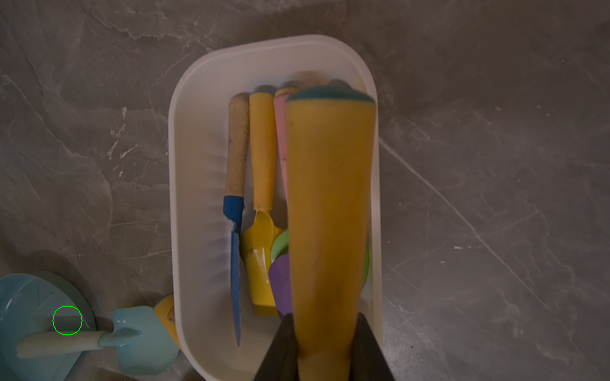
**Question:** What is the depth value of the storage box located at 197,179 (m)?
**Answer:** 0.220

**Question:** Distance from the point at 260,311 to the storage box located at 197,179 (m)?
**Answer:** 0.134

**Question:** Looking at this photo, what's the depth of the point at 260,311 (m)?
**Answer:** 0.248

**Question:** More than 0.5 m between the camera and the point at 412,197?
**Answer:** No.

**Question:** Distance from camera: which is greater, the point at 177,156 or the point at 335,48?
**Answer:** point at 177,156

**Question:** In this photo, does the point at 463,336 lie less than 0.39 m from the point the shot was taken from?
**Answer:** Yes.

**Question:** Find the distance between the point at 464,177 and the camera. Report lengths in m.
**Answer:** 0.203

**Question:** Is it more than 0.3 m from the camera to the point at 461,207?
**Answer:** No.

